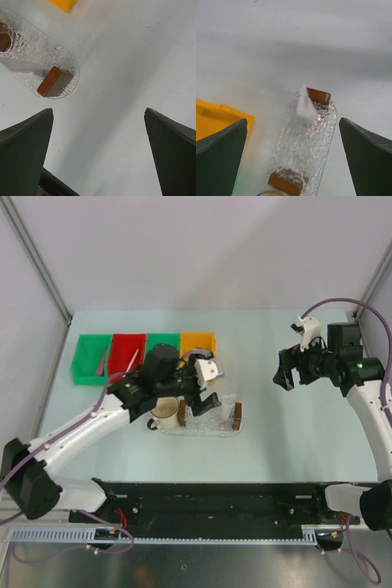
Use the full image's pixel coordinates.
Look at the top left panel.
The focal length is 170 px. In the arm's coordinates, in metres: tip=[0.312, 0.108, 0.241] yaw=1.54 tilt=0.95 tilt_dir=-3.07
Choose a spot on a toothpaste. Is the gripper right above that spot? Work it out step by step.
Toothpaste: at (15, 64)
Where the gripper would land: (114, 105)
Gap right in the picture ~ -0.129 m
Gap up in the picture ~ 0.061 m
Picture right, in the arm's axes = (cos(yaw), sin(yaw)) = (cos(1.54), sin(1.54)) = (0.031, 1.000)
Picture up, in the arm's axes = (-sin(yaw), cos(yaw)) = (-1.000, 0.031)
Move = gap right * picture right + gap up * picture up = -0.129 * (0.031, 1.000) + 0.061 * (-1.000, 0.031) = (-0.065, -0.127) m
New position = tip + move = (0.312, 0.108) + (-0.065, -0.127) = (0.247, -0.019) m
Length of the move = sqrt((-0.065)**2 + (-0.127)**2) = 0.143 m
Lined up (within 0.02 m)? 0.143 >= 0.02, so no
